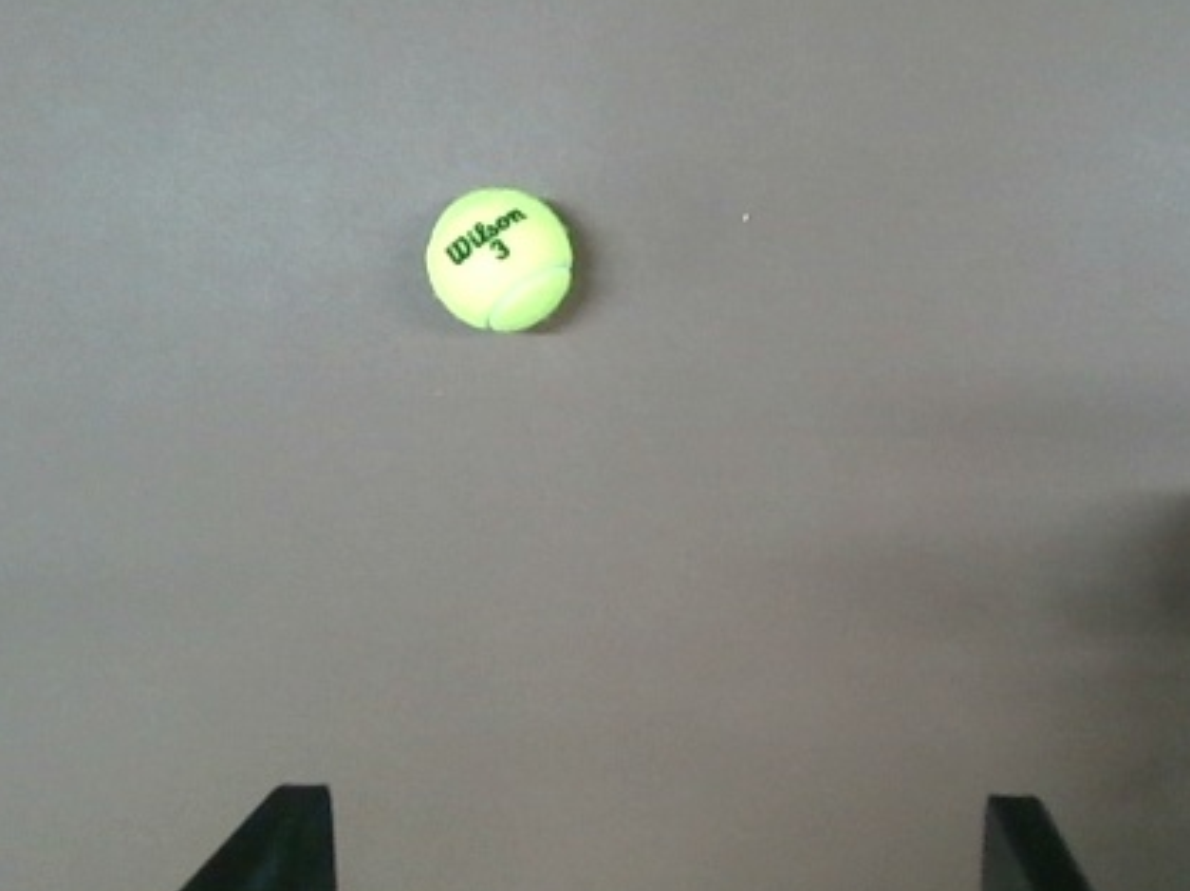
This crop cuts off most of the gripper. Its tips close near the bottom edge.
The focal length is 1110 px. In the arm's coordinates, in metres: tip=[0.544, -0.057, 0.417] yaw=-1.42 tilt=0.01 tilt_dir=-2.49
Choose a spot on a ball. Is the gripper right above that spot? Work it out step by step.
Ball: at (502, 257)
Where the gripper would land: (706, 478)
Error right in the image ≈ -0.090 m
Error up in the image ≈ 0.114 m
Image right, in the arm's axes = (cos(yaw), sin(yaw)) = (cos(-1.42), sin(-1.42)) = (0.150, -0.989)
Image up, in the arm's axes = (-sin(yaw), cos(yaw)) = (0.989, 0.150)
Move = error right * image right + error up * image up = -0.090 * (0.150, -0.989) + 0.114 * (0.989, 0.150) = (0.099, 0.106) m
New position = tip + move = (0.544, -0.057) + (0.099, 0.106) = (0.643, 0.049) m
Length of the move = sqrt(0.099^2 + 0.106^2) = 0.145 m
Lined up (within 0.02 m)? 0.145 >= 0.02, so no
